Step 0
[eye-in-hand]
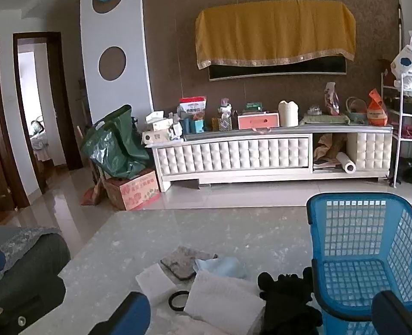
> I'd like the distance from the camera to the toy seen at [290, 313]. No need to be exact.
11 in
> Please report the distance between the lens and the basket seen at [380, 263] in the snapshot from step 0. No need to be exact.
15 in
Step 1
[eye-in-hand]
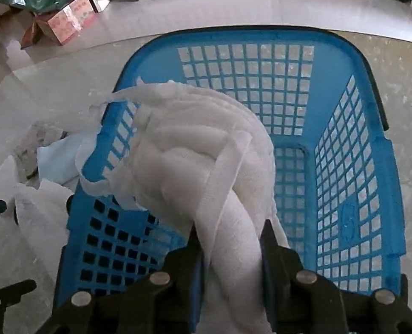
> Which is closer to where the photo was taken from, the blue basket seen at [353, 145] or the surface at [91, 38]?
the blue basket seen at [353, 145]
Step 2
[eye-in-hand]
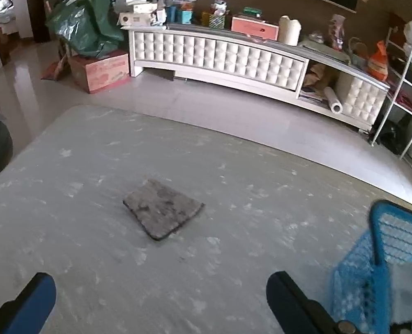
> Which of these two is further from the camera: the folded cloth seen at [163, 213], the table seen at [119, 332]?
the folded cloth
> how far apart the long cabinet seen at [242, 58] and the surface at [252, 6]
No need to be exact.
18 in
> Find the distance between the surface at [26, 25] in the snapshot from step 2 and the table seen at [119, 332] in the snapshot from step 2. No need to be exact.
159 in
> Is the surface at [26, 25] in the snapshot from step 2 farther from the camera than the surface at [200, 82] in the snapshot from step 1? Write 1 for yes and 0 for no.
1
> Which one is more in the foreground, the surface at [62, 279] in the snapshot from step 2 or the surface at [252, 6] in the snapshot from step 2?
the surface at [62, 279] in the snapshot from step 2
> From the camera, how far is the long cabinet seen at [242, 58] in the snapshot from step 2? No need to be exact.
56 in
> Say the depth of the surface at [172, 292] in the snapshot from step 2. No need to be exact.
10 in
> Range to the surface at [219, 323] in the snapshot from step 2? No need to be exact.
10 in
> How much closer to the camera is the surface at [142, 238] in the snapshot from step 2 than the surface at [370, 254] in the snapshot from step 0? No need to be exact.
3 in
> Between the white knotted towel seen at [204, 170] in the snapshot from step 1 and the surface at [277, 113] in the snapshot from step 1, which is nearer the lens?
the white knotted towel seen at [204, 170] in the snapshot from step 1
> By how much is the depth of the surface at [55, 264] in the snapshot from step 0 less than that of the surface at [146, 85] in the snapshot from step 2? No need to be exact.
32 in
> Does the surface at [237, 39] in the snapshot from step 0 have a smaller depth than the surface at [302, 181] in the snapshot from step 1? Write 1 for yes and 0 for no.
0
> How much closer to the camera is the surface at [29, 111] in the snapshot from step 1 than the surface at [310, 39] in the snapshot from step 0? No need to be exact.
48 in
